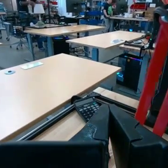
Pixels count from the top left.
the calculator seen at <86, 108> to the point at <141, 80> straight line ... 1.7 m
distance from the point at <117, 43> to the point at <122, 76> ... 0.6 m
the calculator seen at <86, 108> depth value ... 0.8 m
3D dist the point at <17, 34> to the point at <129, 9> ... 3.6 m
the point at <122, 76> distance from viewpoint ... 2.6 m
